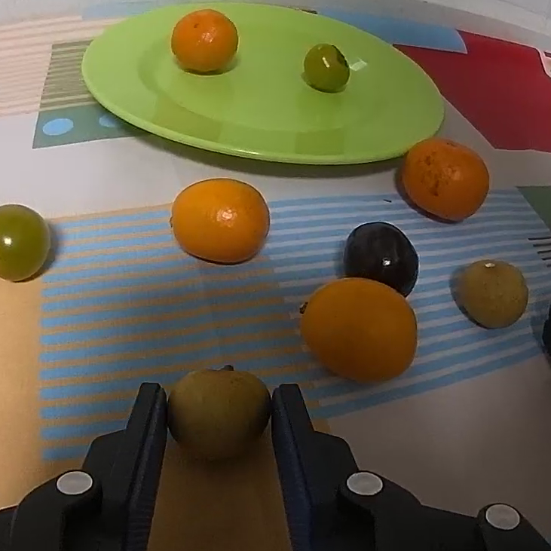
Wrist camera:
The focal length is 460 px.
Considering only width, is the orange seen at (217, 218) too wide to pass between fingers opened to 8.1 cm? Return a boolean.
false
The green plate seen at (259, 109): which way does the dark round fruit seen at (381, 252) have to move to get there, right or left?
left
The dark round fruit seen at (381, 252) is the goal; which way does the green plate seen at (259, 109) move relative to the camera: farther or closer?
closer
